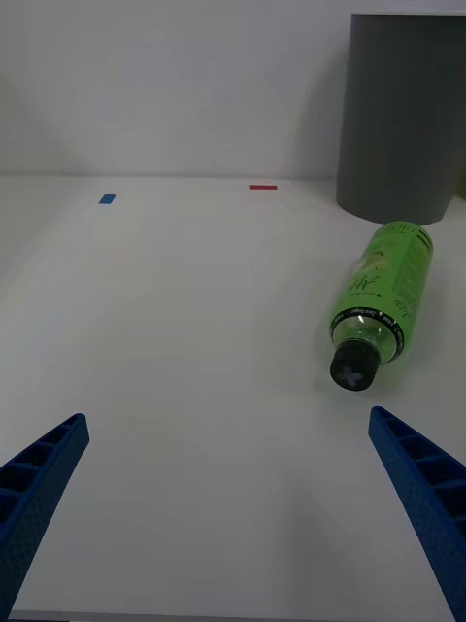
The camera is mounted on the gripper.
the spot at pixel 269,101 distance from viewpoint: 581 millimetres
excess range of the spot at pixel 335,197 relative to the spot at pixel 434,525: 504 millimetres
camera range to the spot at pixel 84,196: 592 millimetres
